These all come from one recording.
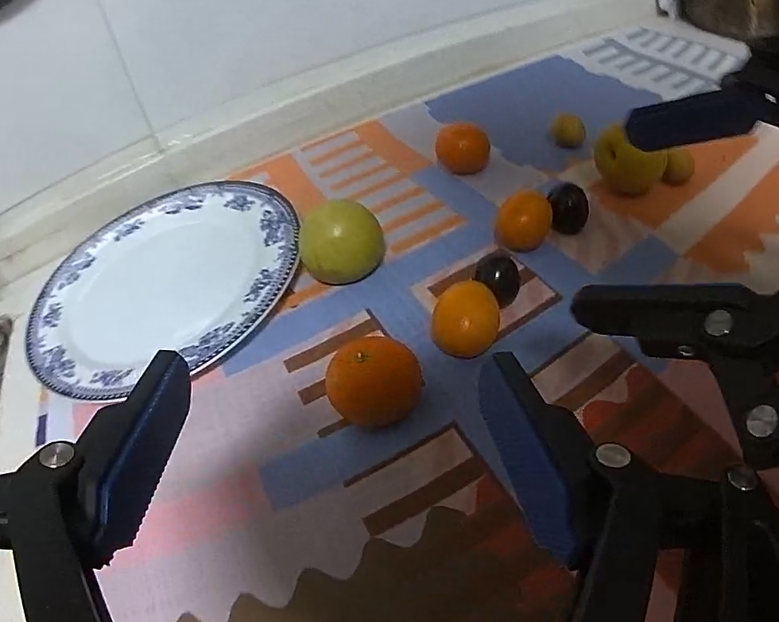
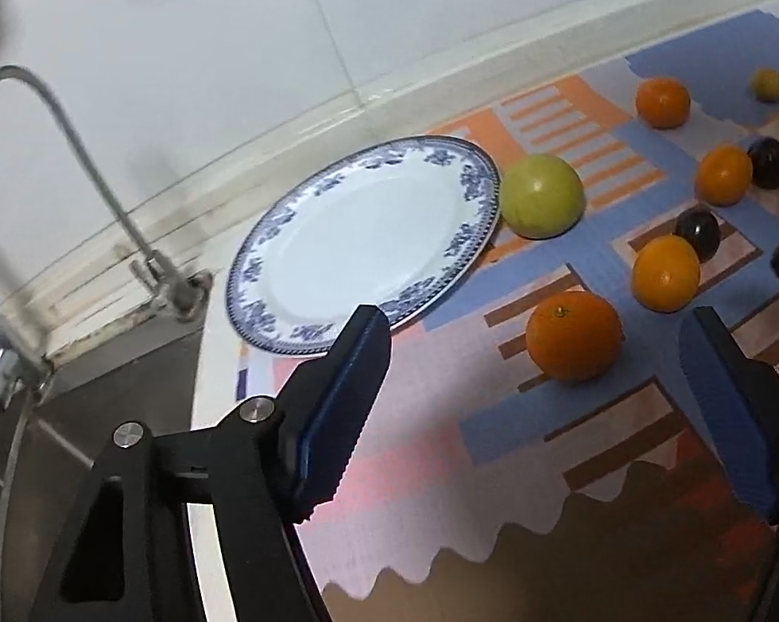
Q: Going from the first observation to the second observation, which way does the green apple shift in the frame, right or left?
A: Right.
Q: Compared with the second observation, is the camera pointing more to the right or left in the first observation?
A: Right.
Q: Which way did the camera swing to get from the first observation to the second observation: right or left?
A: Left.
